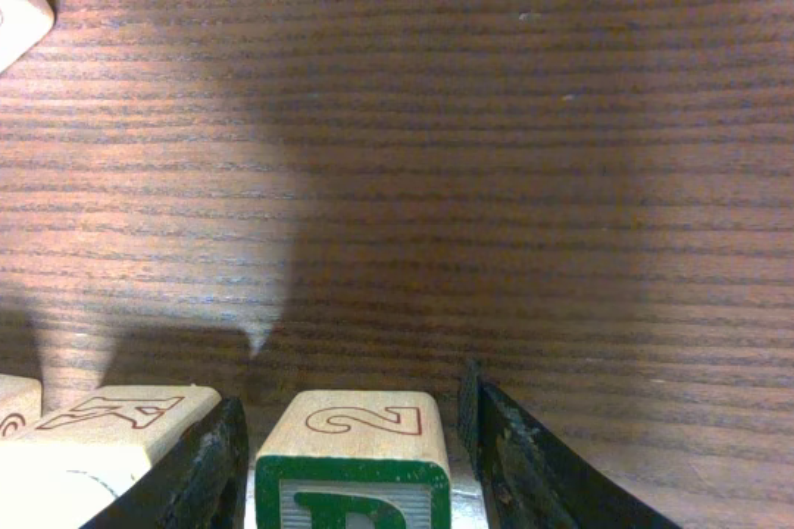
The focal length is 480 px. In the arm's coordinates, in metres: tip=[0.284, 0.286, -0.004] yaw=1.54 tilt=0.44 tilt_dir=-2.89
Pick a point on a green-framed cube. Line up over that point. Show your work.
Green-framed cube: pixel (352, 423)
Spot straight below the gripper: (348, 437)
Offset right in the picture ≈ 0.002 m
Offset up in the picture ≈ 0.007 m
Picture right, in the arm's axes = (cos(yaw), sin(yaw)) = (cos(1.54), sin(1.54)) = (0.031, 1.000)
Picture up, in the arm's axes = (-sin(yaw), cos(yaw)) = (-1.000, 0.031)
Move = offset right × picture right + offset up × picture up = 0.002 × (0.031, 1.000) + 0.007 × (-1.000, 0.031) = (-0.007, 0.002) m
New position = tip + move = (0.284, 0.286) + (-0.007, 0.002) = (0.277, 0.288) m
Distance to move = √((-0.007)² + 0.002²) = 0.007 m
Lined up already (within 0.02 m)? 0.007 < 0.02, so yes
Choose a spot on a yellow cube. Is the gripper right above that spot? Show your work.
Yellow cube: pixel (91, 432)
Spot straight below the gripper: (348, 437)
Offset right in the picture ≈ -0.041 m
Offset up in the picture ≈ 0.006 m
Picture right, in the arm's axes = (cos(yaw), sin(yaw)) = (cos(1.54), sin(1.54)) = (0.031, 1.000)
Picture up, in the arm's axes = (-sin(yaw), cos(yaw)) = (-1.000, 0.031)
Move = offset right × picture right + offset up × picture up = -0.041 × (0.031, 1.000) + 0.006 × (-1.000, 0.031) = (-0.007, -0.041) m
New position = tip + move = (0.284, 0.286) + (-0.007, -0.041) = (0.277, 0.245) m
Distance to move = √((-0.007)² + (-0.041)²) = 0.042 m
Lined up (within 0.02 m)? 0.042 ≥ 0.02, so no
